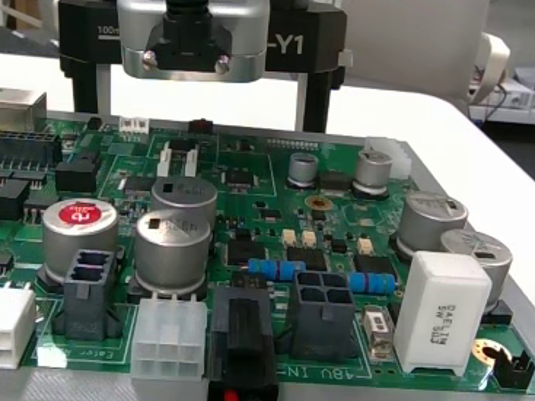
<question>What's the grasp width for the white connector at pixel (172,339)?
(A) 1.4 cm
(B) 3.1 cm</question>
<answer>(A) 1.4 cm</answer>
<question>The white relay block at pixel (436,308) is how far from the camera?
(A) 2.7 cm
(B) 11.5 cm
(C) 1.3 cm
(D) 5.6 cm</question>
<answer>(B) 11.5 cm</answer>
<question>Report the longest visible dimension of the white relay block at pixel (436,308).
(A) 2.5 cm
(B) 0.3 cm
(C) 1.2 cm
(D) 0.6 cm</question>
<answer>(A) 2.5 cm</answer>
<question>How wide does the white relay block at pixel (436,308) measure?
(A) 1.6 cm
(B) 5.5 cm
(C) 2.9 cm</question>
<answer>(A) 1.6 cm</answer>
